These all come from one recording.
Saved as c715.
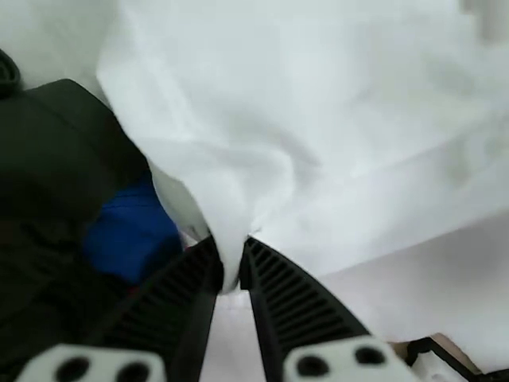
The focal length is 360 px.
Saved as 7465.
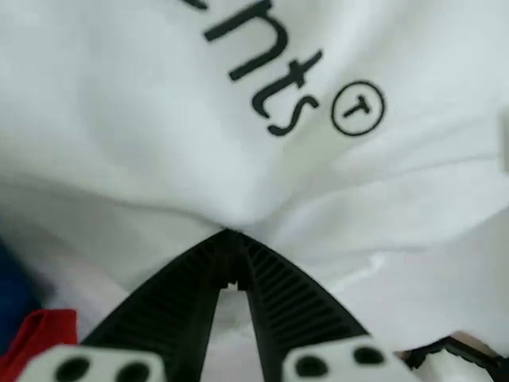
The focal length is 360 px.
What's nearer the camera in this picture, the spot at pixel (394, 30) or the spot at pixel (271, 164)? The spot at pixel (394, 30)
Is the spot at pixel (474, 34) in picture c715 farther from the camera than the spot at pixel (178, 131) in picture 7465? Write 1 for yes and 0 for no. 1
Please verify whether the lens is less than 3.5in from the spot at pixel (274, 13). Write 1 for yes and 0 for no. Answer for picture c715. 0
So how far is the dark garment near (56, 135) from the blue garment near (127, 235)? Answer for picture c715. ~2.4in
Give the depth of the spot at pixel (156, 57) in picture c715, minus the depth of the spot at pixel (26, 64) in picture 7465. 1.8in
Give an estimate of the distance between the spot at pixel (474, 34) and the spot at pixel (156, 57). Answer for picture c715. ~5.6in
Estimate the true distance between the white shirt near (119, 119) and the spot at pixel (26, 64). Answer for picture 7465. ~1.3in
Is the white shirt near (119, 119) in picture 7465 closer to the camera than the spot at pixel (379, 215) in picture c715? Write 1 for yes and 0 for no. 1
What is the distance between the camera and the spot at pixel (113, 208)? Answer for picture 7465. ~5.7in
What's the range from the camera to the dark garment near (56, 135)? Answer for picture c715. ~6.3in
